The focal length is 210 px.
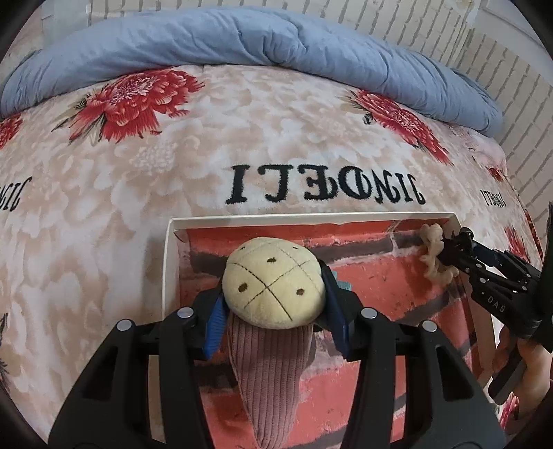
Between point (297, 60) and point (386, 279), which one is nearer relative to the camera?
point (386, 279)

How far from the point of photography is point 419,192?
26.7cm

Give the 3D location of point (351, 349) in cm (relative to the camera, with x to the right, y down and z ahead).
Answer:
(2.6, 4.5, 6.0)

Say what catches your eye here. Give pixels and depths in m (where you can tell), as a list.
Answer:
- flowered bedspread (103, 213): 0.148 m
- pink ribbed band (273, 376)
- white-rimmed tray (169, 262): 0.116 m
- beige scrunchie (434, 255): 0.183 m

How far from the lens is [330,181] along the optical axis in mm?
228

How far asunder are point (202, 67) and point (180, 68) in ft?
0.160

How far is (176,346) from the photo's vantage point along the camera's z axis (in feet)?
0.183

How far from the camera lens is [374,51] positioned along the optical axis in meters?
0.404

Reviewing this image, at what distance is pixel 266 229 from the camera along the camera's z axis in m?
0.156

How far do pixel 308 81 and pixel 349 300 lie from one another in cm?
45.7

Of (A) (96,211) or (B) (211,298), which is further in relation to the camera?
(A) (96,211)

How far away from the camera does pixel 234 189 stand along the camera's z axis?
0.197 meters

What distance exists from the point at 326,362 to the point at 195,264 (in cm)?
12.1

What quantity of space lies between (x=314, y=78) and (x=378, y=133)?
8.56 inches

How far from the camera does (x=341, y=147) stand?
26.7cm

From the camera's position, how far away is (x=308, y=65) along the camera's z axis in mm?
392

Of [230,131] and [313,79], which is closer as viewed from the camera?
[230,131]

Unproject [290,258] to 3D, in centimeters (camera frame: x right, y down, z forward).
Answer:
(0.7, 1.8, 9.6)
